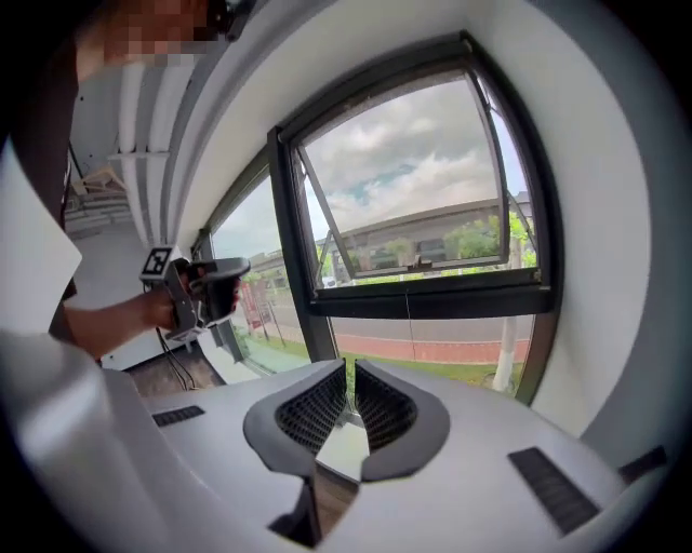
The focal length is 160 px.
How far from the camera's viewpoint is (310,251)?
0.686 meters

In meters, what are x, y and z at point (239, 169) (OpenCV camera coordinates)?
(-0.687, -0.698, 0.801)

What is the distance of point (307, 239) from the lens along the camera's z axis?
0.675 meters

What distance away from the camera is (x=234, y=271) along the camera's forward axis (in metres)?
0.230

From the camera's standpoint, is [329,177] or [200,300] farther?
[329,177]

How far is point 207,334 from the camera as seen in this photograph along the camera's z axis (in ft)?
6.828

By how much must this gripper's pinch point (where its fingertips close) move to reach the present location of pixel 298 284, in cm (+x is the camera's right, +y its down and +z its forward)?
(-20.4, -3.0, 57.3)

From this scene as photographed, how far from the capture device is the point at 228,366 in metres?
1.611

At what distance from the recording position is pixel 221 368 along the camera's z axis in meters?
1.581

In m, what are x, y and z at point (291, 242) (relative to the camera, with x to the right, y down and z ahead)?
(-0.238, -0.154, 0.651)

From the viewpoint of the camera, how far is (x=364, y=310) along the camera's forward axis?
1.943 ft

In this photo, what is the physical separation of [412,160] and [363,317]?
1.937 ft

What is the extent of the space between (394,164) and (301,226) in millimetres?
433

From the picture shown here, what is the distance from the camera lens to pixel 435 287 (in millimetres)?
466

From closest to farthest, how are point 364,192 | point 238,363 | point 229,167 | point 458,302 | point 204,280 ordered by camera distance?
point 204,280, point 458,302, point 364,192, point 229,167, point 238,363

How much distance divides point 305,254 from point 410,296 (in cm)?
44.4

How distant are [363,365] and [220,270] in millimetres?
248

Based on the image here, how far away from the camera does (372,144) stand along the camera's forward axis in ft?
1.651

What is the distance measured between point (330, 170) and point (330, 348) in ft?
2.736

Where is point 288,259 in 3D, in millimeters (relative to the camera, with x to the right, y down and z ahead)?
(-260, -85, 678)

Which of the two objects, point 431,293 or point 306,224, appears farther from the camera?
point 306,224

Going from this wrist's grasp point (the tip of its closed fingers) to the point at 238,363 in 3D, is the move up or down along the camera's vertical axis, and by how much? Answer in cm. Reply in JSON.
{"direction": "down", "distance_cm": 98.9}

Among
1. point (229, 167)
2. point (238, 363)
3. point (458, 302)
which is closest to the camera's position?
point (458, 302)

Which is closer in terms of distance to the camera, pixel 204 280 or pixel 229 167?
pixel 204 280

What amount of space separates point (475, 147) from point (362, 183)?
0.415 metres

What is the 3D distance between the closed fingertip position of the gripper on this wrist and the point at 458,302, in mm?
464

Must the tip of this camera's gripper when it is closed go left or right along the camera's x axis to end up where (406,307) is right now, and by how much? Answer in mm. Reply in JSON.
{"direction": "right", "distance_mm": 195}
